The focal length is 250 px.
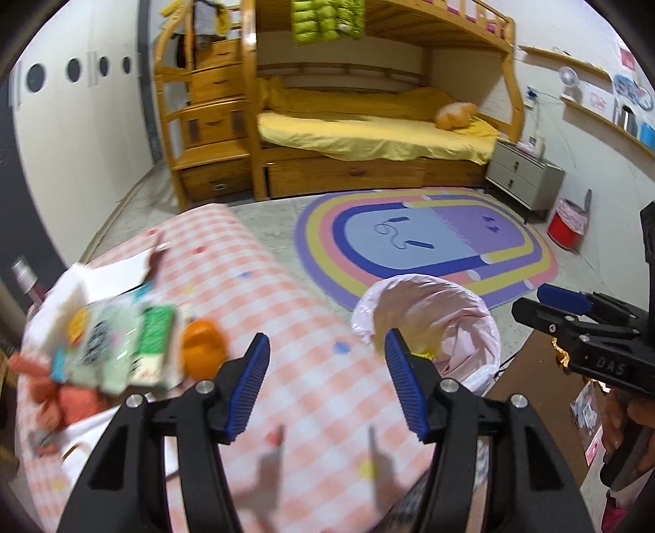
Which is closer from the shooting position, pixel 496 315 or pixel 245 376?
pixel 245 376

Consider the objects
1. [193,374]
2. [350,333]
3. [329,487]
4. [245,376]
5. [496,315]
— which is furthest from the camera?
[496,315]

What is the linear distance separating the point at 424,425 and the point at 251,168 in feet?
4.55

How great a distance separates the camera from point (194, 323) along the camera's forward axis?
6.94 inches

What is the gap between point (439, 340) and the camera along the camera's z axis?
0.52 m

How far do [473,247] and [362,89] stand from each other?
7.036 feet

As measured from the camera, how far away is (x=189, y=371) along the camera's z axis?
163 millimetres

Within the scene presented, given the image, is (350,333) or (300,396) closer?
(300,396)

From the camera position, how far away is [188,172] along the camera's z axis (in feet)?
3.68

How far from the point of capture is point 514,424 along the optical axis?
50 mm

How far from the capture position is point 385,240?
1033 mm

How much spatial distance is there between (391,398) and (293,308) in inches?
4.85

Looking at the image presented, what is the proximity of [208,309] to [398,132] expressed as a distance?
143.5 centimetres

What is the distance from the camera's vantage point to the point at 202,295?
0.801 feet

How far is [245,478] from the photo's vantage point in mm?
124

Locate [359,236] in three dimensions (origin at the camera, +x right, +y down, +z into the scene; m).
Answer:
(0.137, -0.170, 1.047)

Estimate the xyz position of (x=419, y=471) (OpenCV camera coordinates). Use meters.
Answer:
(0.064, 0.134, 0.128)
